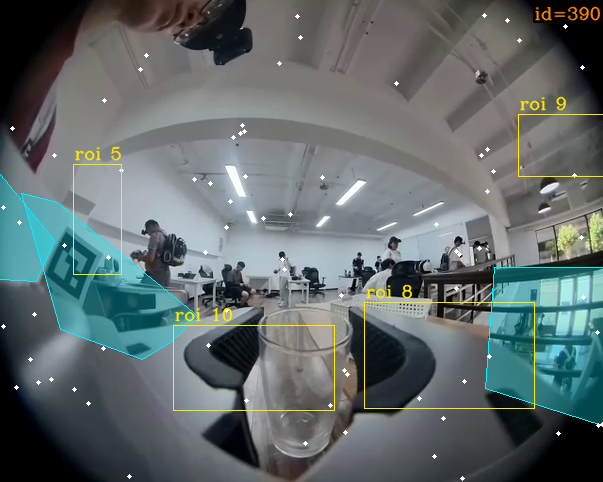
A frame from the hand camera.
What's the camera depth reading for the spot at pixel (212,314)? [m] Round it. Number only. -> 2.7
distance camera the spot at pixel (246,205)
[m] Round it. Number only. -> 5.0
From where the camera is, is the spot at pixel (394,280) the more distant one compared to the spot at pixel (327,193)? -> nope
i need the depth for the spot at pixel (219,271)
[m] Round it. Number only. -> 5.3
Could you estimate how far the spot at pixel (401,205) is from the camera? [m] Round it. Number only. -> 5.3
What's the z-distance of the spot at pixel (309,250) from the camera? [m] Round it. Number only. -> 6.5
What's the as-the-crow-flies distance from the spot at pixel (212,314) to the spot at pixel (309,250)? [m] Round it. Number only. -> 4.6
